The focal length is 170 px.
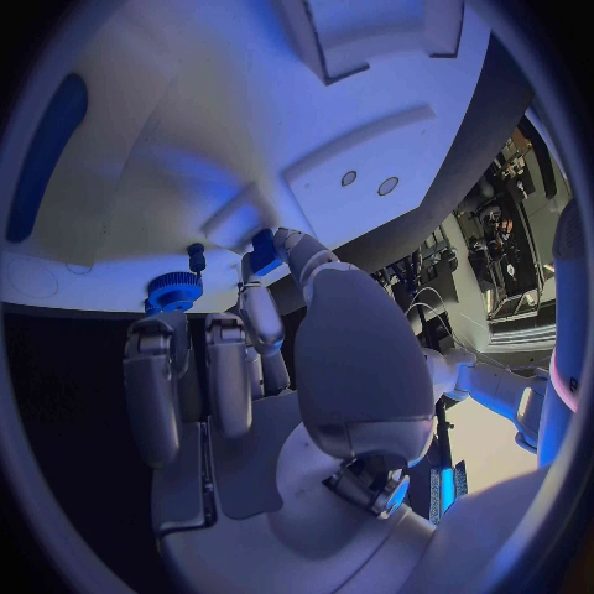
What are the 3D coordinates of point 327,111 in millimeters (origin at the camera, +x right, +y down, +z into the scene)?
(18, -78, 66)

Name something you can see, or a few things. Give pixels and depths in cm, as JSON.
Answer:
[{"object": "blue gear", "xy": [173, 291], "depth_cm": 14.2}]

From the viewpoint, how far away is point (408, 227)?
27.0cm

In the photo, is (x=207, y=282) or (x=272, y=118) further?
(x=207, y=282)

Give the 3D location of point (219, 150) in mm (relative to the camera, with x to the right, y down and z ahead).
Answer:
(-36, -59, 66)

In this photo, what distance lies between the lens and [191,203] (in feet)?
0.280

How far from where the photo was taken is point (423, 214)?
0.239m

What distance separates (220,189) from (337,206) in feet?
0.307

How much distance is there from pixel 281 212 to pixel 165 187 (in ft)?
0.270

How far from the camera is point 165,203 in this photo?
7.5 centimetres

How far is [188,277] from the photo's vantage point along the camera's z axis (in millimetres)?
146

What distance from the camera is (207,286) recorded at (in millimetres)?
197

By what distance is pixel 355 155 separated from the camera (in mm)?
87

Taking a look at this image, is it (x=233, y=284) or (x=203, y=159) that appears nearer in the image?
(x=203, y=159)

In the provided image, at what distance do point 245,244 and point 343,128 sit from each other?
10.1cm

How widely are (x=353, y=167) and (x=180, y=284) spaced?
166mm

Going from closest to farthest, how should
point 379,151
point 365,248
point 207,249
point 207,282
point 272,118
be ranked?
1. point 272,118
2. point 379,151
3. point 207,249
4. point 207,282
5. point 365,248

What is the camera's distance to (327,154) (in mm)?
86
